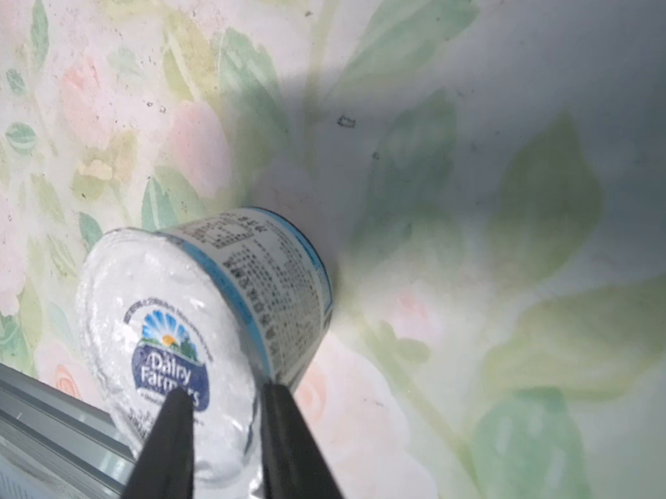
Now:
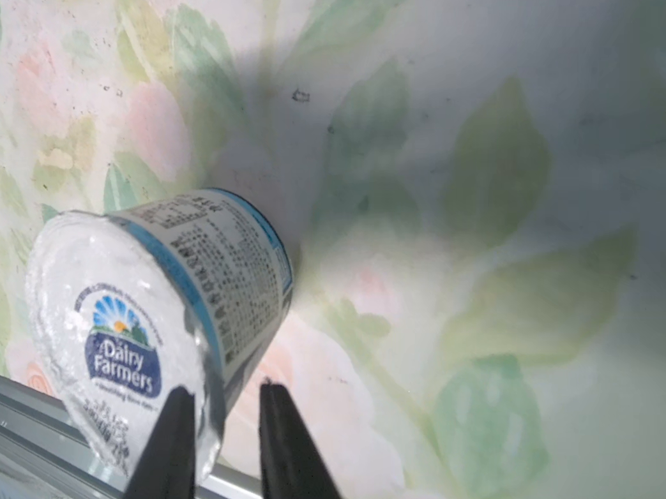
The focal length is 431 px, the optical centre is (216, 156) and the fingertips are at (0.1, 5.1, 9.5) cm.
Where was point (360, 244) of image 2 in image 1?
[401, 269]
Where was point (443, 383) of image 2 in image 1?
[483, 412]
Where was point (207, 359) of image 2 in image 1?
[259, 379]
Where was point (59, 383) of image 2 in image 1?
[105, 391]
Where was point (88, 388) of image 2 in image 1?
[133, 398]
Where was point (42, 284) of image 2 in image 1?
[93, 295]
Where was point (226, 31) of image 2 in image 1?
[273, 56]
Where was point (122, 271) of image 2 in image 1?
[175, 288]
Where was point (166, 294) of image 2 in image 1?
[221, 313]
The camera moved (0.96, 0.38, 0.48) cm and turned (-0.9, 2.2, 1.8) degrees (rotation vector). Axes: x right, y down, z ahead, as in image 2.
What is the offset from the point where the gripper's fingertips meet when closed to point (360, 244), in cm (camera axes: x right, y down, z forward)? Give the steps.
Same point in image 1: (401, 269)
Lens distortion: small
Without the rotation = (401, 269) rotated by (0.9, -2.2, -1.8) degrees = (384, 255)
Disparity in x = 384 - 360 = 24 px
Pixels from centre = 384 - 216 = 168 px
Depth = (focal length · move right - pixels from centre · move ahead) / disparity = (431 · 0.96 - 168 · 0.48) / 24 = (413.76 - 80.64) / 24 = 333.12 / 24 = 13.9 cm
Right of the camera ≈ 4.6 cm
Down from the camera ≈ 2.6 cm
Offset = (right, down, depth) - fingertips = (4.6, 2.6, 13.9) - (0.1, 5.1, 9.5) = (4.5, -2.5, 4.4) cm
Between the fingers? no
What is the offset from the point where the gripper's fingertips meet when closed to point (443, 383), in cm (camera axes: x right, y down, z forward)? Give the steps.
Same point in image 1: (483, 412)
Lens distortion: small
Without the rotation = (483, 412) rotated by (0.9, -2.2, -1.8) degrees = (466, 389)
Disparity in x = 466 - 443 = 23 px
Pixels from centre = 466 - 216 = 250 px
Depth = (focal length · move right - pixels from centre · move ahead) / disparity = (431 · 0.96 - 250 · 0.48) / 23 = (413.76 - 120) / 23 = 293.76 / 23 = 12.8 cm
Right of the camera ≈ 6.7 cm
Down from the camera ≈ 6.3 cm
Offset = (right, down, depth) - fingertips = (6.7, 6.3, 12.8) - (0.1, 5.1, 9.5) = (6.6, 1.2, 3.3) cm
Between the fingers? no
